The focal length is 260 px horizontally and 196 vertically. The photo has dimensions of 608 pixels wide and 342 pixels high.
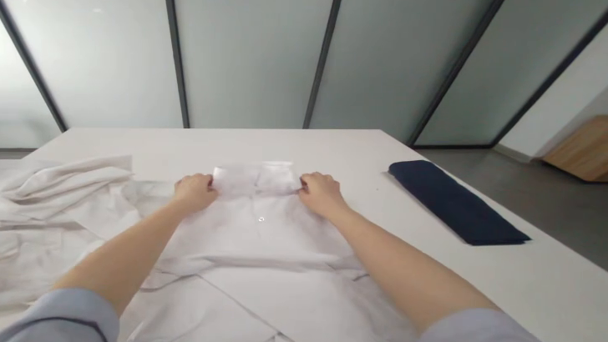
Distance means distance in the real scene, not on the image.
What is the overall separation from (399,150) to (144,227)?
0.806m

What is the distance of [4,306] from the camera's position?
24.2 cm

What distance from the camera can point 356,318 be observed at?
0.353 m

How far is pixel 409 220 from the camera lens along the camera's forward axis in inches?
24.15

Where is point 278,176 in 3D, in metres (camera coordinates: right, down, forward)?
(-0.051, 0.014, 0.510)

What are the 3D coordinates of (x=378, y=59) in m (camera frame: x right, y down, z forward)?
(0.480, -1.021, 2.037)

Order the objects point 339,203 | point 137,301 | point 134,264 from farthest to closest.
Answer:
point 339,203, point 137,301, point 134,264

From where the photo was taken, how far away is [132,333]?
0.263 m

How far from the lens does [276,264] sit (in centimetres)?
39.5

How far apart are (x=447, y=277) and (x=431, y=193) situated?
0.401 meters

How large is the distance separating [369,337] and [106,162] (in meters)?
0.572

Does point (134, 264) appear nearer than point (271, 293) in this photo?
Yes

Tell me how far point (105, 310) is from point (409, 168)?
0.766m

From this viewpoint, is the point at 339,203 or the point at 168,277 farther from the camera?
the point at 339,203

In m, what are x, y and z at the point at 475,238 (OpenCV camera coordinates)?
(0.311, 0.172, 0.577)

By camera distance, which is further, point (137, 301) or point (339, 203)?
point (339, 203)

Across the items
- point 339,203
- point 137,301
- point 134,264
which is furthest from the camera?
point 339,203

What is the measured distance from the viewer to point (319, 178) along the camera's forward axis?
20.94 inches

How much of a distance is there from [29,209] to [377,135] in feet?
3.265

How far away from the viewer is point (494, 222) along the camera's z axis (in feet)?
2.067

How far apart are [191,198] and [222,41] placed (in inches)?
68.21

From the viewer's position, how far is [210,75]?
1791 mm

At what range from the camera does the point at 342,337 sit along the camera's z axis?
0.324 m
